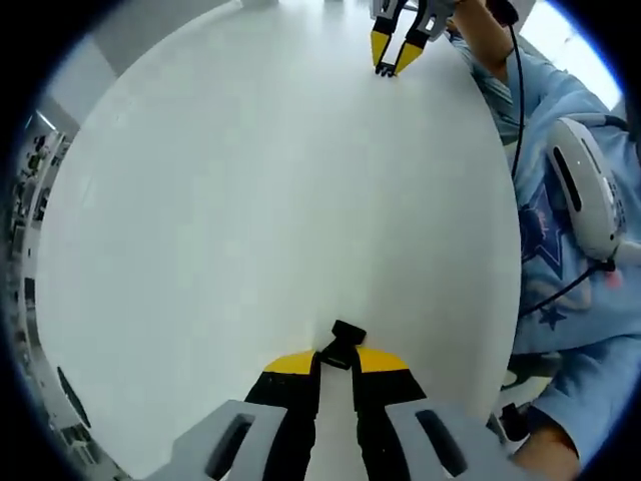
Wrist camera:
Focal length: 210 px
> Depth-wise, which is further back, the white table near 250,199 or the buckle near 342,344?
white table
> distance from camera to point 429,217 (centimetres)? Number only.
14.7
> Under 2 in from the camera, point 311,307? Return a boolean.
false
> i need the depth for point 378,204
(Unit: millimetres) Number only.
147
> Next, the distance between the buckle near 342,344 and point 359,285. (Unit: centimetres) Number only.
4.0
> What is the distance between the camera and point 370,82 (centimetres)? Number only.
17.6
